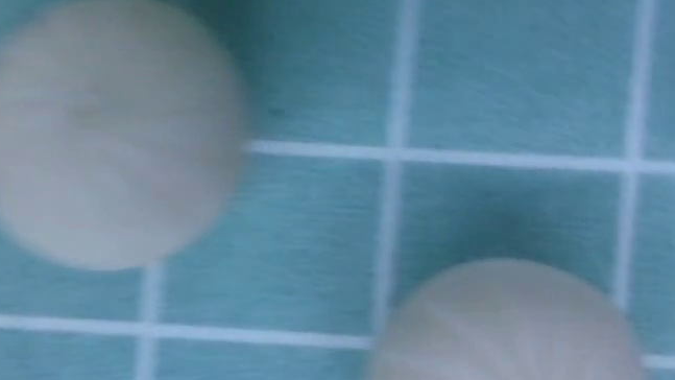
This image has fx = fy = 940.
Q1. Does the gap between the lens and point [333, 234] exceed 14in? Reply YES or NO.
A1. NO

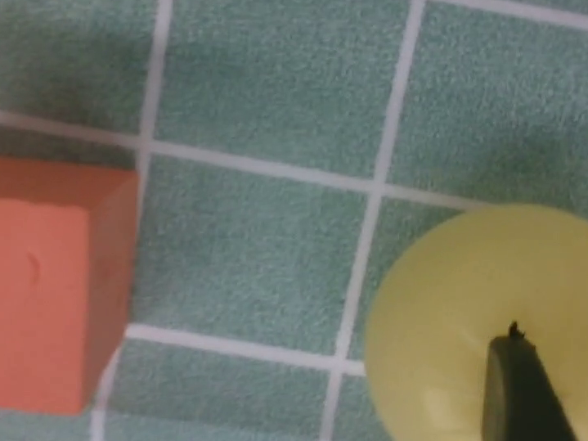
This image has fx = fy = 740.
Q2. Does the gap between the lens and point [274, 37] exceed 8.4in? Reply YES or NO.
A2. NO

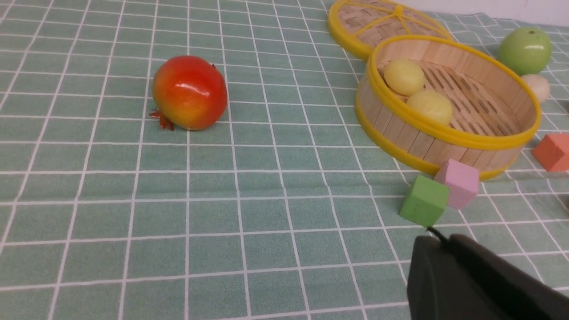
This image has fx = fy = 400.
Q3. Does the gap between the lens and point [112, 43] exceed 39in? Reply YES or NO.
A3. NO

